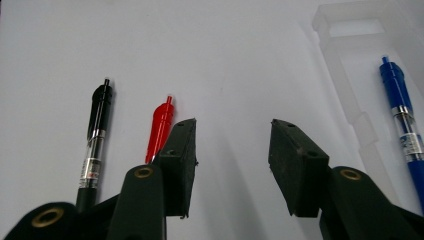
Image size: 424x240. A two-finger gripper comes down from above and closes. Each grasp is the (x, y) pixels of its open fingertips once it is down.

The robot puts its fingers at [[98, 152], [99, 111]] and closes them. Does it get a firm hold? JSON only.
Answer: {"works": false, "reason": "too_narrow"}

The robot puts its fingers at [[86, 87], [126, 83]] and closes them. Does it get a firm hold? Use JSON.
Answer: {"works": false, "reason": "off_balance"}

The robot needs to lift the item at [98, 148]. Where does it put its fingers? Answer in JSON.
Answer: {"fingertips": [[76, 137], [120, 133]]}

